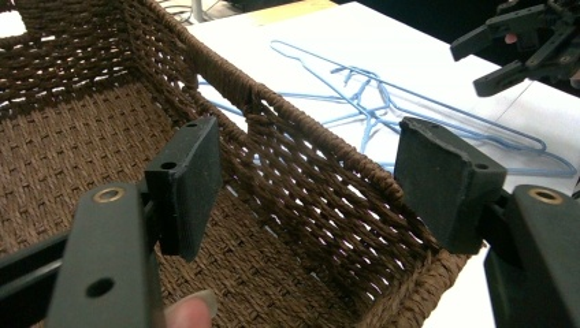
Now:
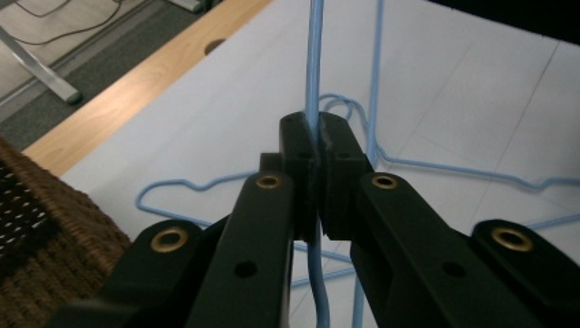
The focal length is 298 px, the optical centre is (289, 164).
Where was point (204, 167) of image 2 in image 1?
hidden
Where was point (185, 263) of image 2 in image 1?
on the gripper
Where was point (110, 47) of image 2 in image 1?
hidden
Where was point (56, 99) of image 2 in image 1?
hidden
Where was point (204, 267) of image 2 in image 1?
on the gripper
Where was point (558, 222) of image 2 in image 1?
[529, 176]
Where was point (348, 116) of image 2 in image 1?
[367, 81]
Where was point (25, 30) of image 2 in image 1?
hidden
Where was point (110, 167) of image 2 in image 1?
hidden
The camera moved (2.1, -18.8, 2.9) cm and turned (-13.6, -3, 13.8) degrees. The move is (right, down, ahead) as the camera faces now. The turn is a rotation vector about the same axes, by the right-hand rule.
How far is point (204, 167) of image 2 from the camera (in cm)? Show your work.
Match in image 1: hidden, so can't triangulate
Depth by eye ≈ 33.5 cm
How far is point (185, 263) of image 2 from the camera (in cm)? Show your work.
Match in image 1: it moves with the camera, so can't triangulate
Depth by eye ≈ 5.8 cm
